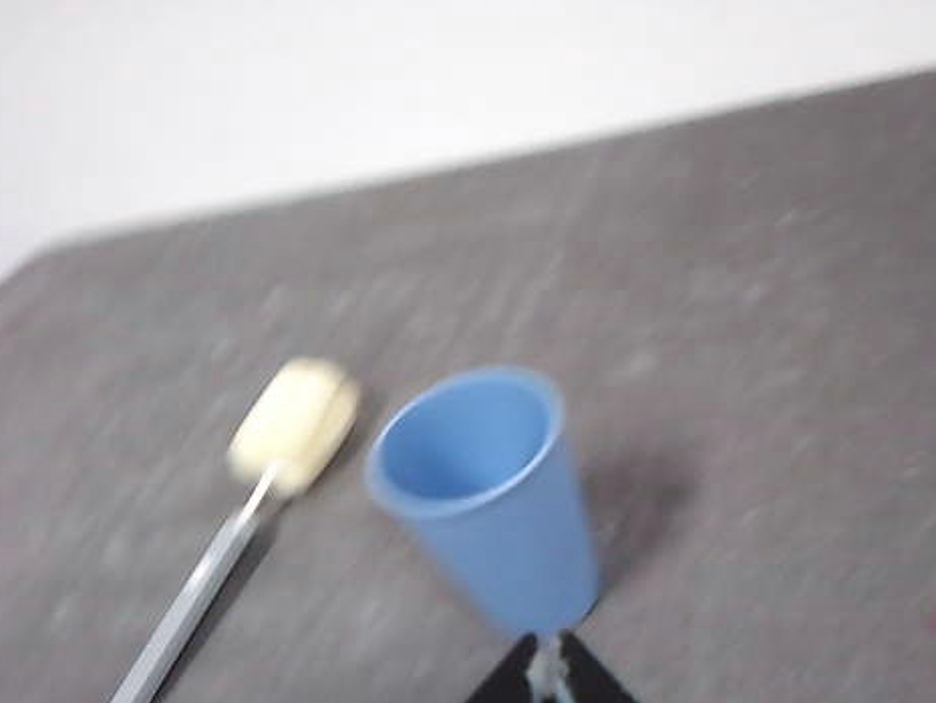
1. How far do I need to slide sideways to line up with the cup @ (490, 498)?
2 centimeters left
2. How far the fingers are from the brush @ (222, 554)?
~40 centimeters
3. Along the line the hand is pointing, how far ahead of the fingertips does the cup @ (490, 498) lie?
~19 centimeters
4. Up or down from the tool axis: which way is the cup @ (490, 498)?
down
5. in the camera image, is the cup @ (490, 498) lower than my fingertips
no
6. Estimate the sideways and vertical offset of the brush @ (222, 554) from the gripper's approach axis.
18 centimeters left, 14 centimeters down
